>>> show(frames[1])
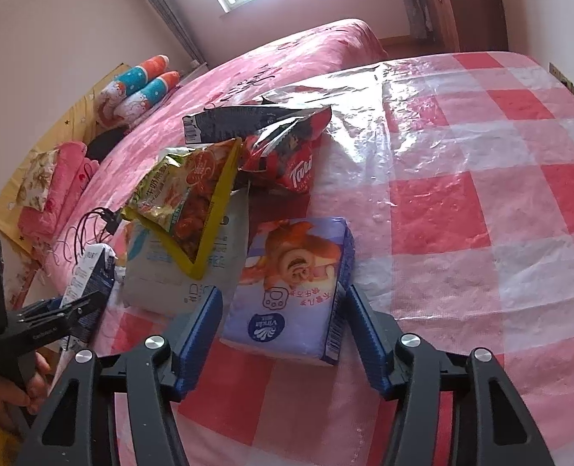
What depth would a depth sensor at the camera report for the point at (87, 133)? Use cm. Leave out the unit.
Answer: 158
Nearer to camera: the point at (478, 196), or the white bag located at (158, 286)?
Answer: point at (478, 196)
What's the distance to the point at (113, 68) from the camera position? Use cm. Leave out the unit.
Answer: 170
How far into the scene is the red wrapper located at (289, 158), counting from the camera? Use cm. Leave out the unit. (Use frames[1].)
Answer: 15
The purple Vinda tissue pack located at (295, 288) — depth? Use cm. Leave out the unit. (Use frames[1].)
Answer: 11
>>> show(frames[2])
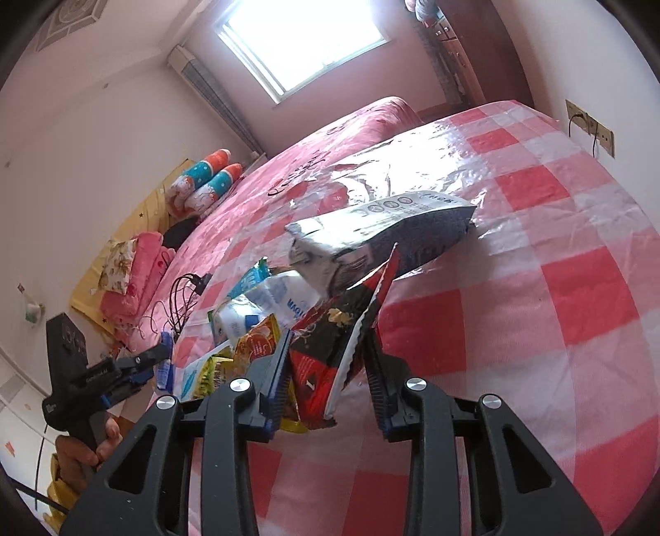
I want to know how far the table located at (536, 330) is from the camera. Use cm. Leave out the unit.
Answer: 10
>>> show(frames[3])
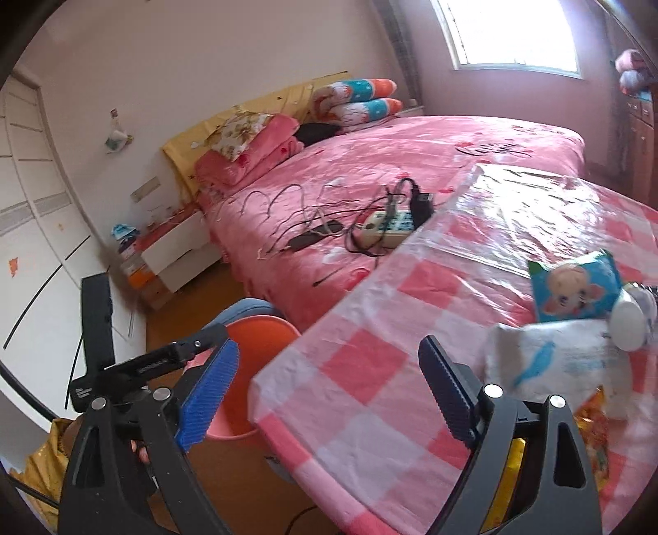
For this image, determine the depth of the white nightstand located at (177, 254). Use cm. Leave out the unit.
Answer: 145
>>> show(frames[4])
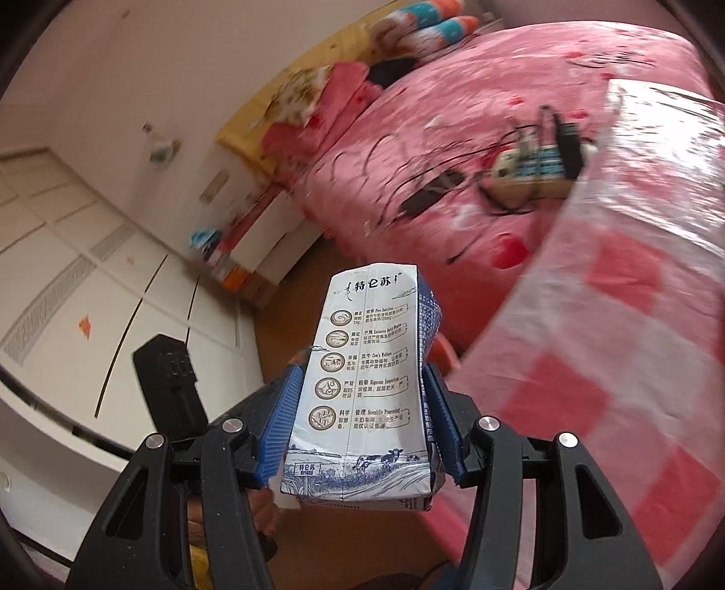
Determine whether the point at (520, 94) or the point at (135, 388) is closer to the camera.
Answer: point at (520, 94)
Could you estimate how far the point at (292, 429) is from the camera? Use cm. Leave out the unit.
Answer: 11
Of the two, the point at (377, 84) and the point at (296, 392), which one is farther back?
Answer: point at (377, 84)
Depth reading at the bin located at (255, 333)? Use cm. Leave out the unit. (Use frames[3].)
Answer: 40
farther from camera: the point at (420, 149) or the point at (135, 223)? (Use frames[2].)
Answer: point at (135, 223)
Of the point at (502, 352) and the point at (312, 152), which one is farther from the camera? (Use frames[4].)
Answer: point at (312, 152)
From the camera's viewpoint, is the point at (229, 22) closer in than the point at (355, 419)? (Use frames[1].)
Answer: No
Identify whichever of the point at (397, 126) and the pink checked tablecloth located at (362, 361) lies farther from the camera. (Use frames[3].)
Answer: point at (397, 126)
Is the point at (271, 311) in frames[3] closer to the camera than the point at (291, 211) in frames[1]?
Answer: No
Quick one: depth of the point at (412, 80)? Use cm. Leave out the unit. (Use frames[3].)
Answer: 217
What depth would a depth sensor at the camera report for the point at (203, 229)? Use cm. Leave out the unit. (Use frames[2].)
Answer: 152
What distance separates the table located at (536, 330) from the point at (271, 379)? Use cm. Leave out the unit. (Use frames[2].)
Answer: 13
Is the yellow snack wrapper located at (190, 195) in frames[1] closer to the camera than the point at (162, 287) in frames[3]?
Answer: Yes
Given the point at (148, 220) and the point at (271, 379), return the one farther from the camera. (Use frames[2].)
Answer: point at (148, 220)
